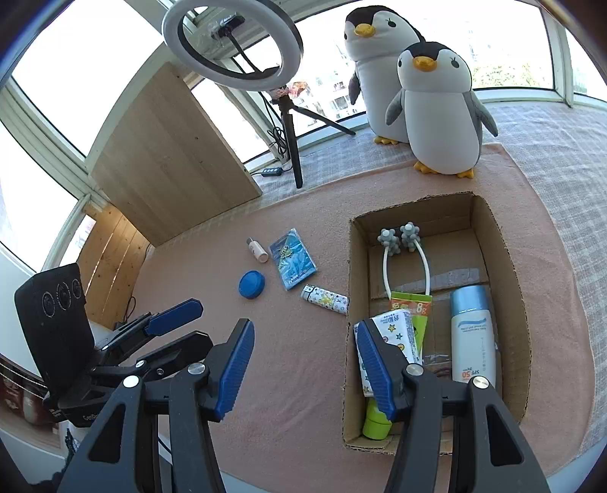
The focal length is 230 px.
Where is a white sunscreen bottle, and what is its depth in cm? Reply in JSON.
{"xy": [473, 341], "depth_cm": 17.2}
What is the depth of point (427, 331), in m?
0.228
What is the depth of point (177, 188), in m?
0.555
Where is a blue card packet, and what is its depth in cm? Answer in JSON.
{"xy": [291, 257], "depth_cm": 38.3}
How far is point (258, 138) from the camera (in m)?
0.568
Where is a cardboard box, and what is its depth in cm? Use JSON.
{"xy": [462, 242], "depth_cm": 24.9}
